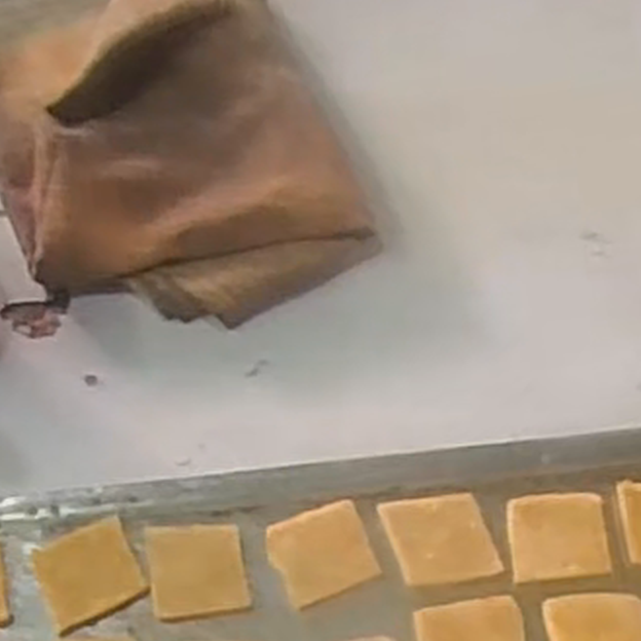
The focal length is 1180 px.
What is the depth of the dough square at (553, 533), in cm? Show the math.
Edge pixels: (507, 538), (608, 538)
Real size: about 3.5 cm
Apparent size = 608 - 507 = 101 px
Depth = focal length * real size / apparent size = 1180 * 3.5 / 101 = 40.9 cm
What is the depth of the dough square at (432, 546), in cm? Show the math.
Edge pixels: (377, 508), (504, 569)
Real size: about 4.9 cm
Apparent size = sqrt((504 - 377)^2 + (569 - 508)^2) = 141 px
Depth = focal length * real size / apparent size = 1180 * 4.9 / 141 = 41.0 cm
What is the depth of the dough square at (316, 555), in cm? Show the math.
Edge pixels: (271, 565), (365, 528)
Real size: about 3.5 cm
Apparent size = sqrt((365 - 271)^2 + (565 - 528)^2) = 101 px
Depth = focal length * real size / apparent size = 1180 * 3.5 / 101 = 40.9 cm
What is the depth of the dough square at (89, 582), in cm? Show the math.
Edge pixels: (41, 594), (135, 552)
Real size: about 3.5 cm
Apparent size = sqrt((135 - 41)^2 + (594 - 552)^2) = 103 px
Depth = focal length * real size / apparent size = 1180 * 3.5 / 103 = 40.1 cm
